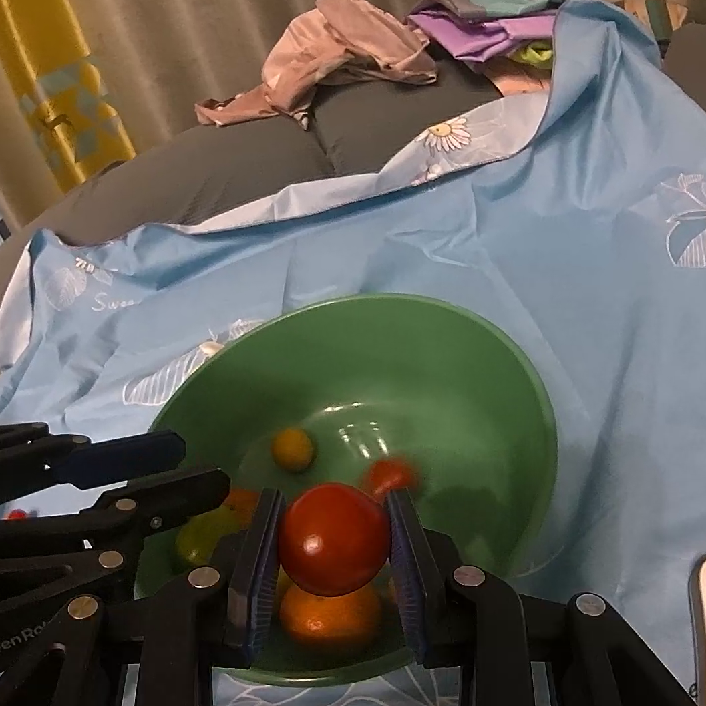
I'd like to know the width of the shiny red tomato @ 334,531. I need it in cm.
Just about 3.0 cm.
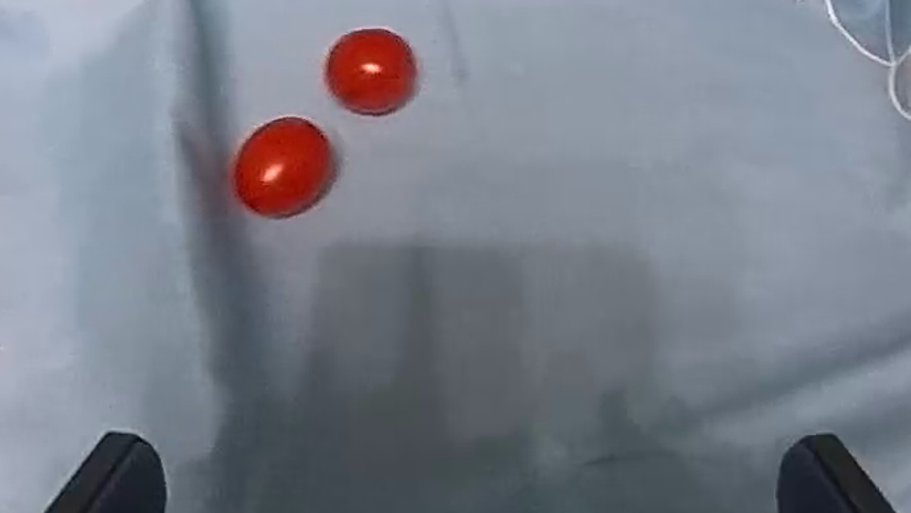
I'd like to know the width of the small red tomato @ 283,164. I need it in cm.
Just about 3.1 cm.
